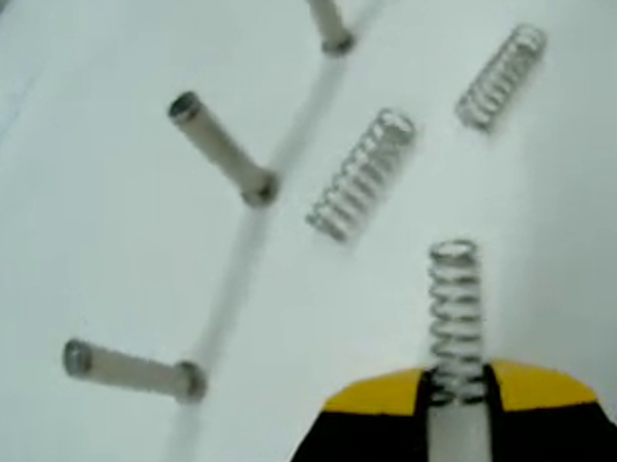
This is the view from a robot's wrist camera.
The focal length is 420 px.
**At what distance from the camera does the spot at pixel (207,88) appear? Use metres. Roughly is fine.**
Roughly 0.22 metres from the viewpoint.

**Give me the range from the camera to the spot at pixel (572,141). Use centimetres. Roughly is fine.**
13 centimetres.

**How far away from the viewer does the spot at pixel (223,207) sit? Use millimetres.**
Roughly 180 millimetres from the viewpoint.

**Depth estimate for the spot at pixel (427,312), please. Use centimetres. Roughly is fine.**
Around 13 centimetres.

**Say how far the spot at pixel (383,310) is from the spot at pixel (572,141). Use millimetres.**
Roughly 93 millimetres.

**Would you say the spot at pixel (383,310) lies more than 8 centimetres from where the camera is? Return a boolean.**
true

